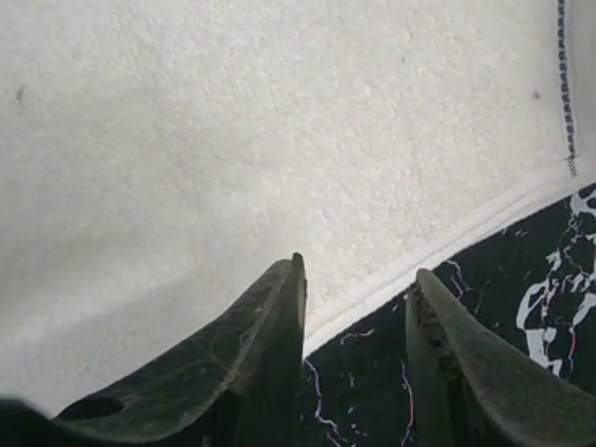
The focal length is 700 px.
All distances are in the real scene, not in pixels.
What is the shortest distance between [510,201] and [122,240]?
0.440 ft

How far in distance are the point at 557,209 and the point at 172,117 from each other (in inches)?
6.56

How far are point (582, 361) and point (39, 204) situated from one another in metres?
0.25

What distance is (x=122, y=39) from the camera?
0.525 feet

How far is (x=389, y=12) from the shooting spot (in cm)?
18.8

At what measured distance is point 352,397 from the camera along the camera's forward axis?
9.79 inches

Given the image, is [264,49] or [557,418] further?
[264,49]

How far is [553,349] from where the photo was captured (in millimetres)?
299

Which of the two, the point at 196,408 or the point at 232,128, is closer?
the point at 196,408

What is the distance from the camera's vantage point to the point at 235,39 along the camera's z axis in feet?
0.56

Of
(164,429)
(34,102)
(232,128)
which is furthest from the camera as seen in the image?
(232,128)

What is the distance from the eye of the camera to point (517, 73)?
0.715 ft

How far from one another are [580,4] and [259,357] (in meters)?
0.18

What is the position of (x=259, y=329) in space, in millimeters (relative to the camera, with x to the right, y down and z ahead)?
(-5, 16, 106)

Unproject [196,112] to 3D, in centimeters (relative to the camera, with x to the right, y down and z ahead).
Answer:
(-2.4, -2.7, 17.3)

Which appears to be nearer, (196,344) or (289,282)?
(196,344)

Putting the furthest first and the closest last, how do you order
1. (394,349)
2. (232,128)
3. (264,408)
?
1. (394,349)
2. (232,128)
3. (264,408)

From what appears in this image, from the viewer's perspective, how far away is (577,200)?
0.898 ft

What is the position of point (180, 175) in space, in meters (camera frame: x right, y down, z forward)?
(-0.029, -0.012, 0.177)

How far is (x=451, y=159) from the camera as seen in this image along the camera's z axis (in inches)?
8.53

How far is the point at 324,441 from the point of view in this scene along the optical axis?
24.9cm

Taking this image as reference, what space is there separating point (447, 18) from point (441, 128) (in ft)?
0.11
